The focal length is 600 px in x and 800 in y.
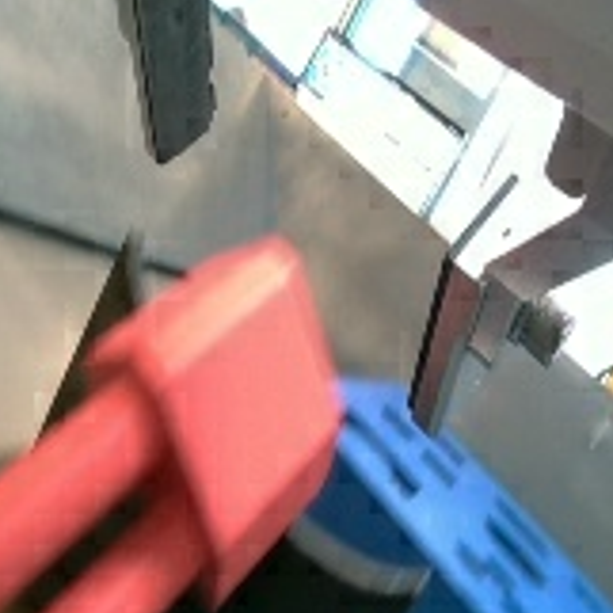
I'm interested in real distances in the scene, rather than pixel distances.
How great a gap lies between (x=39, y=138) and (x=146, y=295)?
21.7 centimetres

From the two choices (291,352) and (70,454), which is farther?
(291,352)

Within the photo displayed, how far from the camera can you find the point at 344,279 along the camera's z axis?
623mm

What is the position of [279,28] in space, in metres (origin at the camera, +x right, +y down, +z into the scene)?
(-0.135, -1.013, 2.965)

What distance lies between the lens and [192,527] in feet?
0.419

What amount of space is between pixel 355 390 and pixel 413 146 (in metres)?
2.262

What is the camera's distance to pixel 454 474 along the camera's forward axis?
388 millimetres

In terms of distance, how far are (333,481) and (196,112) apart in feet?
0.479

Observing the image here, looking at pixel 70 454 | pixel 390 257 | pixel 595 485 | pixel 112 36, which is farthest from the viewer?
pixel 390 257

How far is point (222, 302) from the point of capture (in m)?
0.132

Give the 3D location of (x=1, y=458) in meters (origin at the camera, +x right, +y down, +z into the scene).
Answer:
(-0.099, 0.037, 0.184)

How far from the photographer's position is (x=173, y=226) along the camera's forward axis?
47.9cm

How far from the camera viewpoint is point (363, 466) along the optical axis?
0.272 metres

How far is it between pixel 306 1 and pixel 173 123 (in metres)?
2.953

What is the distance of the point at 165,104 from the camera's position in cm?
17.2

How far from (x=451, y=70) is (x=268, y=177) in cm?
218.9

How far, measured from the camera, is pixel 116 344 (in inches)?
5.20

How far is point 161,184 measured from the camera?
47.3 centimetres

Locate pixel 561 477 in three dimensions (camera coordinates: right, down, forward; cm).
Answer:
(22.4, 11.4, 53.0)

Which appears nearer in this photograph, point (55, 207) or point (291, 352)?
point (291, 352)

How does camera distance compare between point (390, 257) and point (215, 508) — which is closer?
point (215, 508)

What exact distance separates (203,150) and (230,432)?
17.16 inches

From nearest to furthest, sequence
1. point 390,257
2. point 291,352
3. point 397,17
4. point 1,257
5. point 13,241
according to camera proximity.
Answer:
point 291,352 < point 1,257 < point 13,241 < point 390,257 < point 397,17
